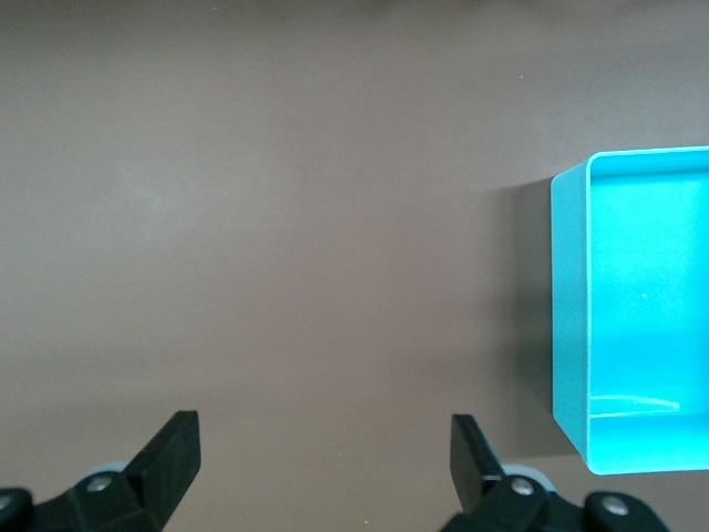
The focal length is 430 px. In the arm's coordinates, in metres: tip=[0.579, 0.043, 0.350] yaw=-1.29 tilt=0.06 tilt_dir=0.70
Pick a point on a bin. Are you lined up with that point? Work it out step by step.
Bin: pixel (571, 331)
Where the gripper would land: (352, 299)
Offset right in the image ≈ 0.237 m
Offset up in the image ≈ -0.030 m
Image right, in the arm's axes = (cos(yaw), sin(yaw)) = (cos(-1.29), sin(-1.29)) = (0.277, -0.961)
Image up, in the arm's axes = (-sin(yaw), cos(yaw)) = (0.961, 0.277)
Move = offset right * image right + offset up * image up = 0.237 * (0.277, -0.961) + (-0.030) * (0.961, 0.277) = (0.037, -0.236) m
New position = tip + move = (0.579, 0.043) + (0.037, -0.236) = (0.616, -0.193) m
Length of the move = sqrt(0.037^2 + (-0.236)^2) = 0.239 m
Lined up (within 0.02 m)? 0.239 >= 0.02, so no
